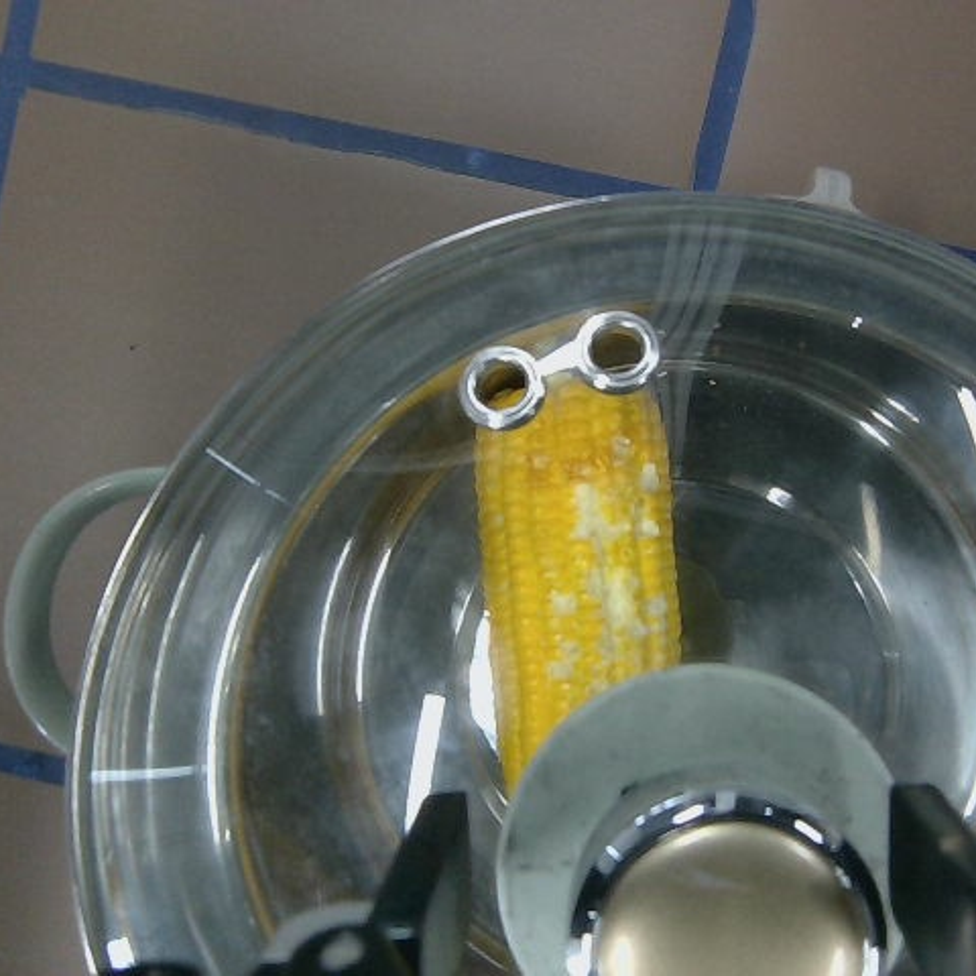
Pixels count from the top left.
From the fingertips, the distance to the lid @ column 928, row 529 comes to 135 millimetres.
